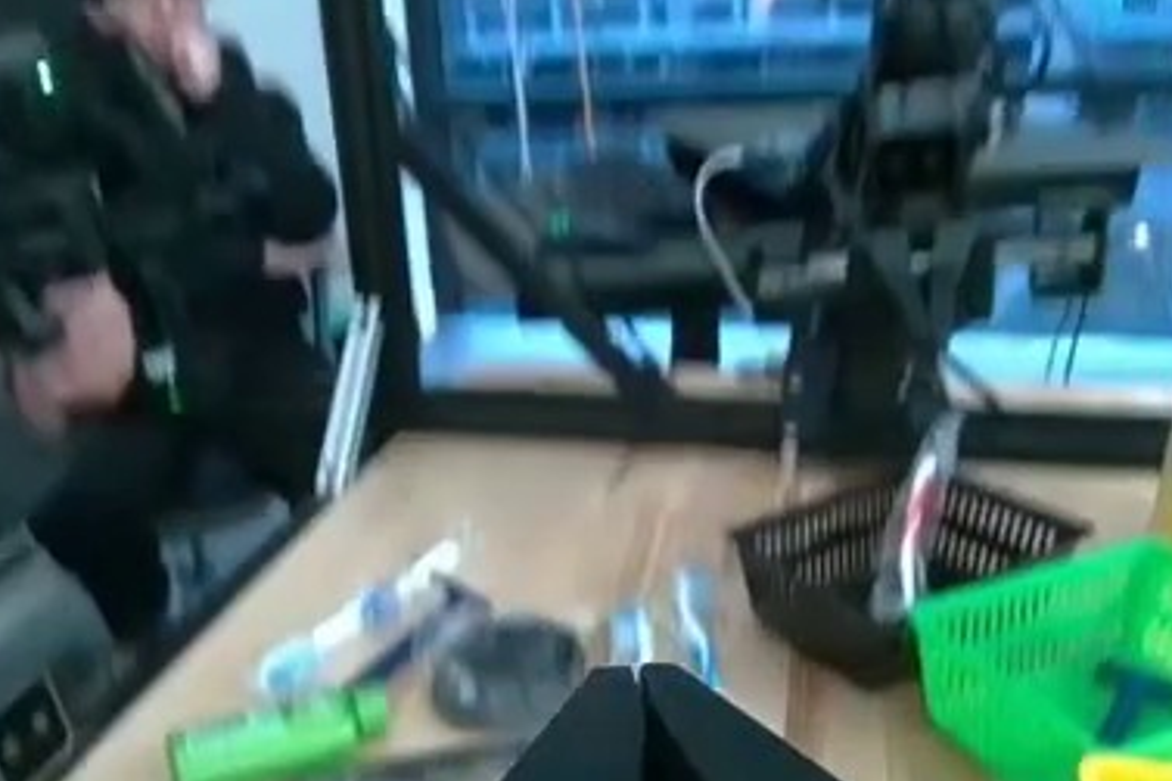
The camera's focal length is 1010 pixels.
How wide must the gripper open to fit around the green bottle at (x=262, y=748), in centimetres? Looks like 3.4 cm.
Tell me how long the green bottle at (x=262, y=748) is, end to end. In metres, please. Somewhere around 0.096 m.
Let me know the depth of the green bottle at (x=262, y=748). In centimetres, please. Close to 43.8 cm.
